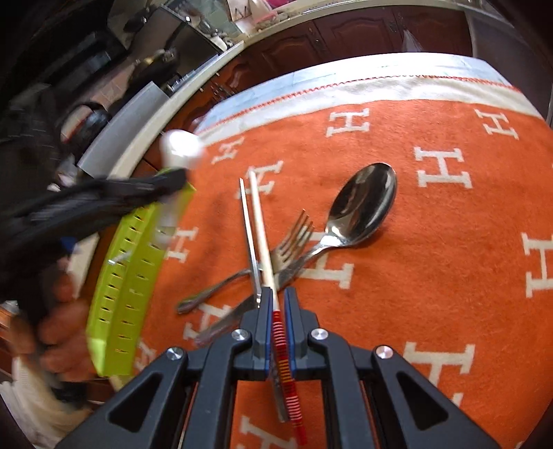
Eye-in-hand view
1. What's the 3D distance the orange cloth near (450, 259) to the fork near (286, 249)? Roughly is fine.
12 cm.
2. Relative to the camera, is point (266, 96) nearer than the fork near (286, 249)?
Nope.
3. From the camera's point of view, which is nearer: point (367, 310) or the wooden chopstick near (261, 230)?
Point (367, 310).
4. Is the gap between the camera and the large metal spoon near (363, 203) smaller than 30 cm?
Yep.
